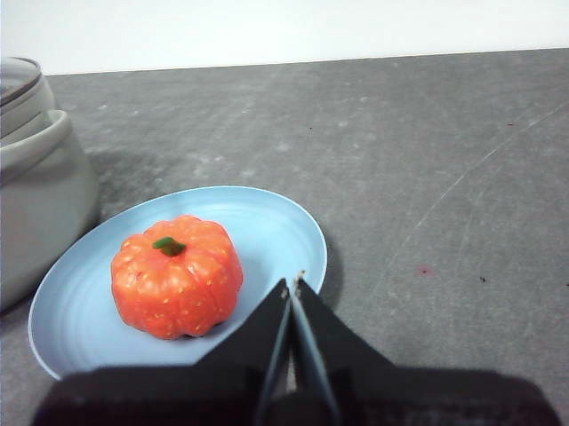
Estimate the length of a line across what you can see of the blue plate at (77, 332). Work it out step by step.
Real span: about 19.9 cm
Edge pixels: (36, 357), (298, 206)
Span in the image = sqrt((298 - 36)^2 + (357 - 206)^2) = 302 px
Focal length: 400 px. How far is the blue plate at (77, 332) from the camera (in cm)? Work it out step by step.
Distance = focal length * real span / span in the image = 400 * 19.9 / 302 = 26.4 cm
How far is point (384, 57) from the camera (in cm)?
71.0
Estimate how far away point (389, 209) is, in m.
0.345
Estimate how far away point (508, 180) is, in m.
0.357
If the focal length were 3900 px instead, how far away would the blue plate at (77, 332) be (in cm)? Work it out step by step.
Distance = focal length * real span / span in the image = 3900 * 19.9 / 302 = 257.0 cm
